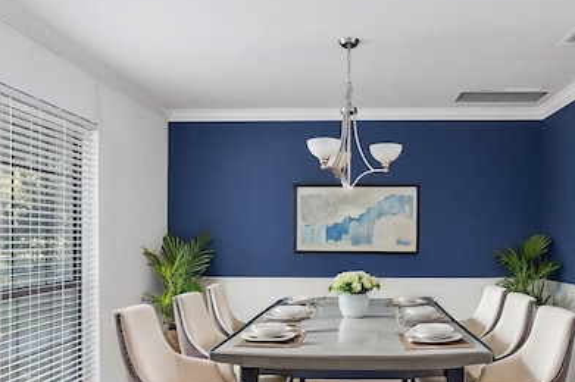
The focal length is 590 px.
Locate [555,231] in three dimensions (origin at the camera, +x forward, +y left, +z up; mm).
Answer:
(5229, -2495, -372)

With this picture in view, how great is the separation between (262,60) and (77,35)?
1.18 m

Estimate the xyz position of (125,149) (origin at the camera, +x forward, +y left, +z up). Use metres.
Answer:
(5.06, 1.32, 0.34)

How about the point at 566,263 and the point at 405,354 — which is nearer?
the point at 405,354

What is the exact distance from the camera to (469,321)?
4089 millimetres

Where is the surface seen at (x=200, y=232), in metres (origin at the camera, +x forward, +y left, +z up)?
(6.02, 0.86, -0.43)

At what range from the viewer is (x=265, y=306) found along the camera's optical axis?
589 cm

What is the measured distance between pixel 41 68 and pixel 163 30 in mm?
778

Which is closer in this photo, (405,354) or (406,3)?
(405,354)

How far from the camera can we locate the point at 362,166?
19.3 ft

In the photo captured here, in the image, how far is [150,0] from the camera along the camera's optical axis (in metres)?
3.22

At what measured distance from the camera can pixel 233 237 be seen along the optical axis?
599cm

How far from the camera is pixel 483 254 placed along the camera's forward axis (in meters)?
5.65

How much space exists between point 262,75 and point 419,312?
2.25 metres

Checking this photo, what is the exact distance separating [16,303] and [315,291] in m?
2.97

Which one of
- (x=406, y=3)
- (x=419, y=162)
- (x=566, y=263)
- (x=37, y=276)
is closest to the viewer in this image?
(x=406, y=3)

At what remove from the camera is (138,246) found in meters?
5.27

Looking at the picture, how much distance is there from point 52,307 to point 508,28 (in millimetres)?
3332

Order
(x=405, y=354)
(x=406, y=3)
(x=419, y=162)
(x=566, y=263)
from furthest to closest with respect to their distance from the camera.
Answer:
(x=419, y=162)
(x=566, y=263)
(x=406, y=3)
(x=405, y=354)

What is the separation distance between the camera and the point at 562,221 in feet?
16.6

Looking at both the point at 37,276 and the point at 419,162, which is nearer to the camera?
the point at 37,276

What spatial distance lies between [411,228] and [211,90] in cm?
231

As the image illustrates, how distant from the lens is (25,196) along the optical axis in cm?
363
